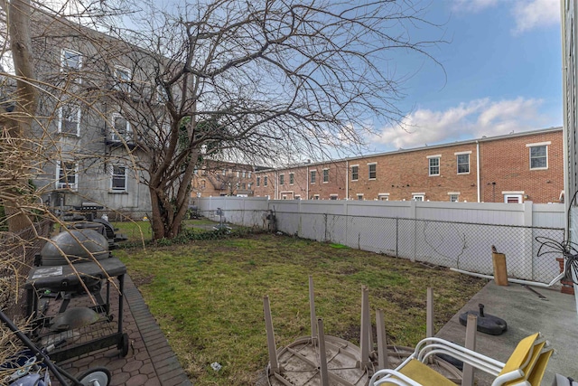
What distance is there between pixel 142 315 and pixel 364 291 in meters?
3.44

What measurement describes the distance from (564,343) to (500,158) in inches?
616

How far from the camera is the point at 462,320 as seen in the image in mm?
3572

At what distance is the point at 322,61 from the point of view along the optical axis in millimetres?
4285

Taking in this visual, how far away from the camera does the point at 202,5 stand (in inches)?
181

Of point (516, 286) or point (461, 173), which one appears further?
point (461, 173)

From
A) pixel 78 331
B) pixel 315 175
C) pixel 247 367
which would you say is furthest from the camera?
pixel 315 175

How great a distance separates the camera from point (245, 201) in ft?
48.9

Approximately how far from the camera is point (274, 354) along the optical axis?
2.35 metres

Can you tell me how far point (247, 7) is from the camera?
4.13 meters

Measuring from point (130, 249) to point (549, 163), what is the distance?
2030 centimetres

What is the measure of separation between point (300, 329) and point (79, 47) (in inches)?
272

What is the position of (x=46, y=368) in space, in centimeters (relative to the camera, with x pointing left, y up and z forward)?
(170, -123, 177)

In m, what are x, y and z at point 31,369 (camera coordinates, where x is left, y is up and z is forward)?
(1.89, -1.29, 1.85)

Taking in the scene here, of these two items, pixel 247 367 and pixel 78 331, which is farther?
pixel 78 331

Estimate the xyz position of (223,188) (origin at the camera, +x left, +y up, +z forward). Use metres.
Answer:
(8.64, 0.60, 33.38)

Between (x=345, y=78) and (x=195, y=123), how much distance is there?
6165mm

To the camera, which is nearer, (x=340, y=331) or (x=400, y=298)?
(x=340, y=331)

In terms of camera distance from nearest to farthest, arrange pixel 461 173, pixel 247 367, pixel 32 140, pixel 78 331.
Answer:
pixel 32 140
pixel 247 367
pixel 78 331
pixel 461 173

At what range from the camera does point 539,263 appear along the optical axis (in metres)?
5.57

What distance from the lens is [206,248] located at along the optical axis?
884 cm

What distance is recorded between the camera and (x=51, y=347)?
2562 mm

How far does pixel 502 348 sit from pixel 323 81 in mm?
4647
